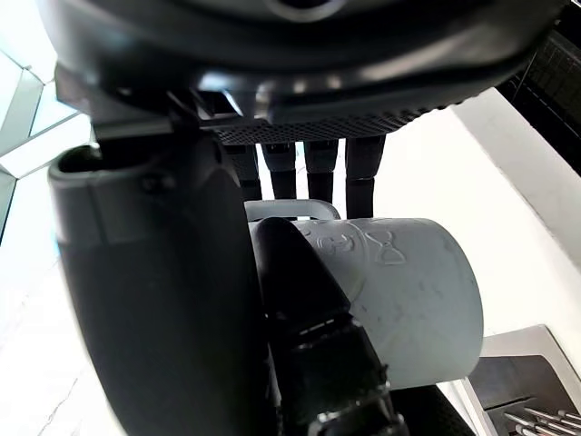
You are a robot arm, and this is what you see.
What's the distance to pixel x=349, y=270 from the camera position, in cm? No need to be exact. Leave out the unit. 9
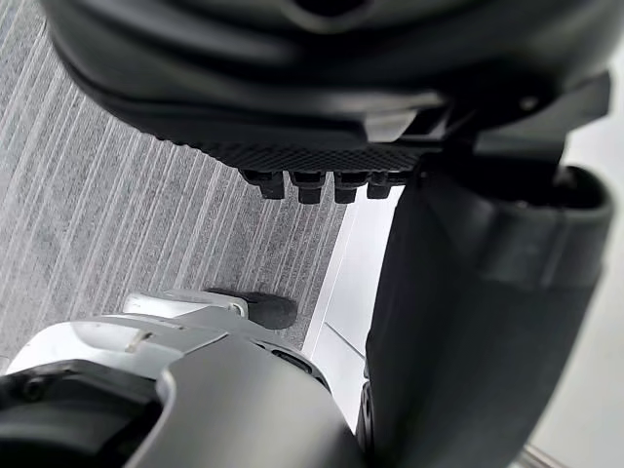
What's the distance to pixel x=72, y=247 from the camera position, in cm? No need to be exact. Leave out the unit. 52
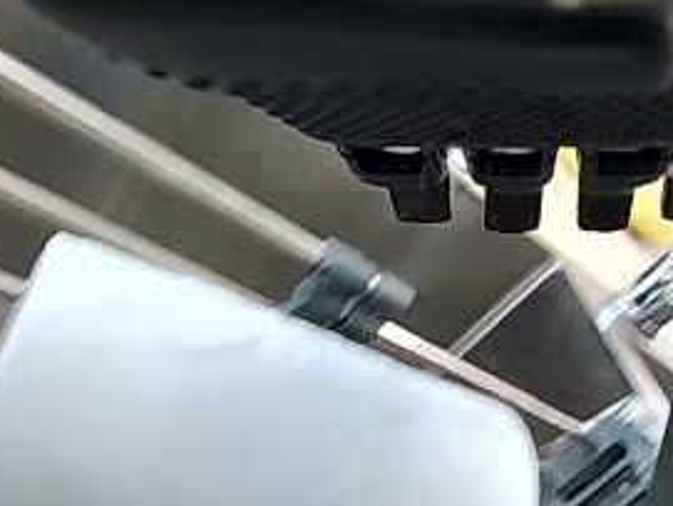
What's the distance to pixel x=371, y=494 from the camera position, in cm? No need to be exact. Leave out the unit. 15
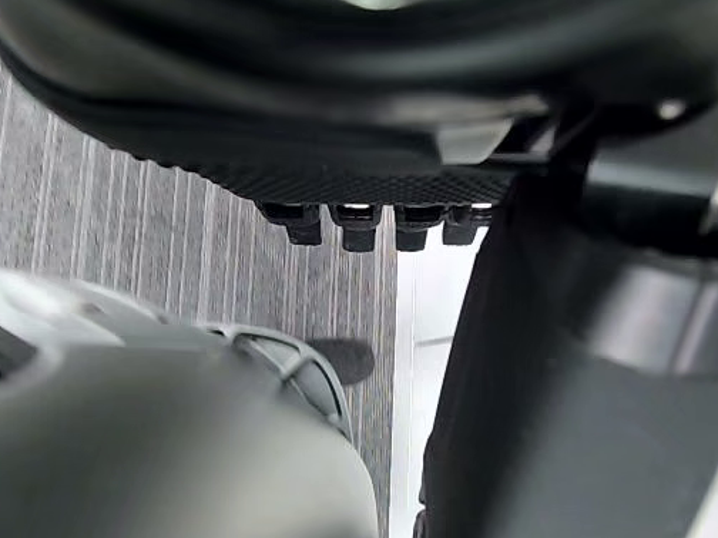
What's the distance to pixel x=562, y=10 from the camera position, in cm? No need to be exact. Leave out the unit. 4
